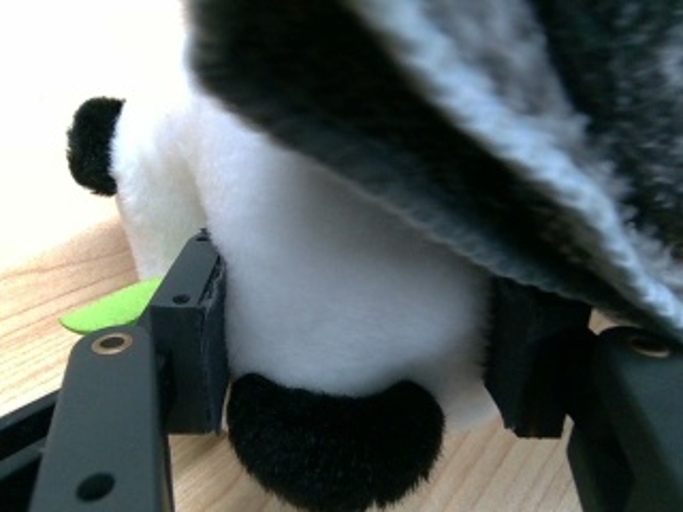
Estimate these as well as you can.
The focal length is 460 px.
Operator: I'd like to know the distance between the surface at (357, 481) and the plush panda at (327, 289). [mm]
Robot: About 33 mm, straight-line.
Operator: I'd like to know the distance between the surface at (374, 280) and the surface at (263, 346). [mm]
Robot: About 25 mm, straight-line.
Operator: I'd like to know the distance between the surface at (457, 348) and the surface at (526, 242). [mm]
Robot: About 23 mm, straight-line.
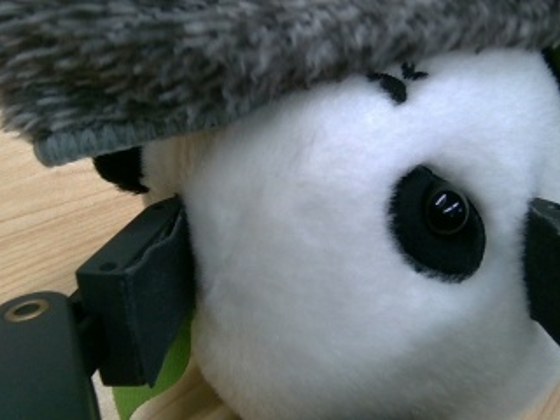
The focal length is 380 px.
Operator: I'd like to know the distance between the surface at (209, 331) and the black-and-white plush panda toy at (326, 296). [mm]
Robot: About 33 mm, straight-line.
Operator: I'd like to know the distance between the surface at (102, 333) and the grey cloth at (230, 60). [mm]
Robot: About 54 mm, straight-line.
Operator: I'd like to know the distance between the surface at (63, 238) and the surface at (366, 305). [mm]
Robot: About 128 mm, straight-line.
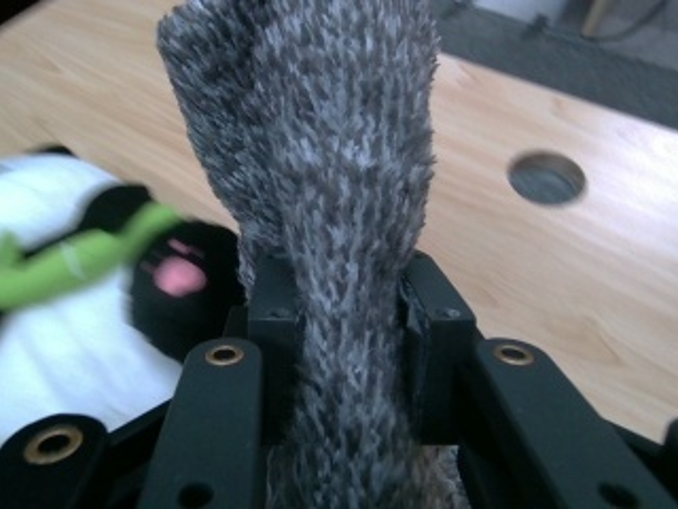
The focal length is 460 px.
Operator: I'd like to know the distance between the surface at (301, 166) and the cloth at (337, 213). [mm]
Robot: About 12 mm, straight-line.
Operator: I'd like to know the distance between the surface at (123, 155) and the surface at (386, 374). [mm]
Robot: About 343 mm, straight-line.
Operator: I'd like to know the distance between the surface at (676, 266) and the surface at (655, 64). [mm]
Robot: About 1359 mm, straight-line.
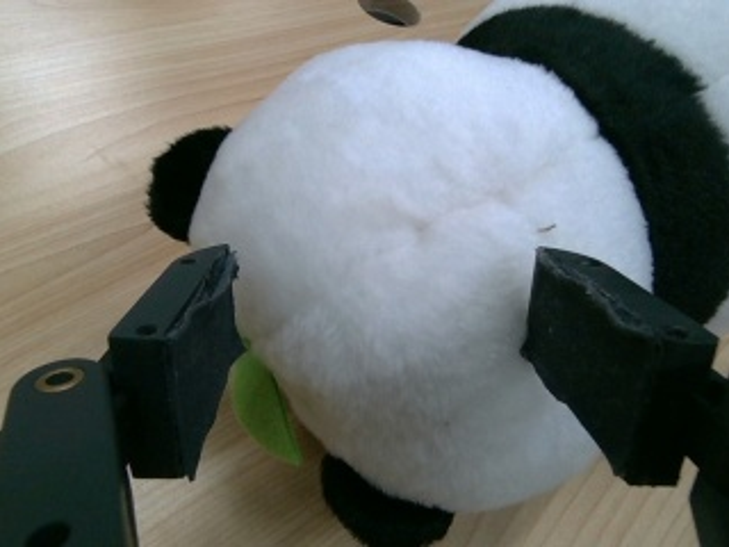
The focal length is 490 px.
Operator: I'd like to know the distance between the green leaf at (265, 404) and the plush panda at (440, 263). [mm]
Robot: About 71 mm, straight-line.
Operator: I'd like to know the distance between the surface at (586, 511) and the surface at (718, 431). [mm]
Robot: About 145 mm, straight-line.
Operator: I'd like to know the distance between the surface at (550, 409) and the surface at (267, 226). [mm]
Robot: About 88 mm, straight-line.
